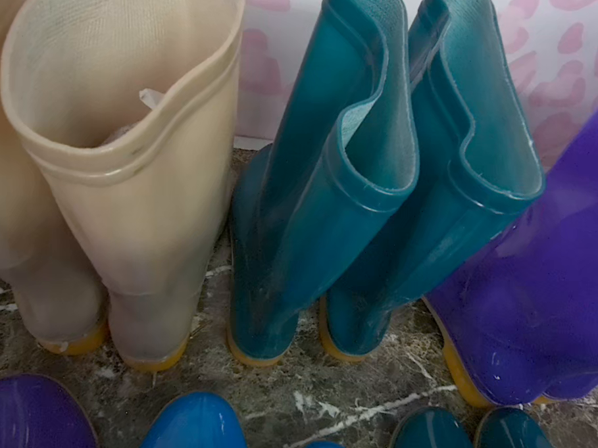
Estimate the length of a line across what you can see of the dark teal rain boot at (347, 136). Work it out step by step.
Physical span ≈ 27.6 cm
Opposite edges: (244, 362), (405, 12)
Span in pixels = √((405 - 244)² + (362 - 12)²) = 385 px
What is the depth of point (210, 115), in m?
0.203
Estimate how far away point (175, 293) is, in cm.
28.7
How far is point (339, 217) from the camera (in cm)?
19.8
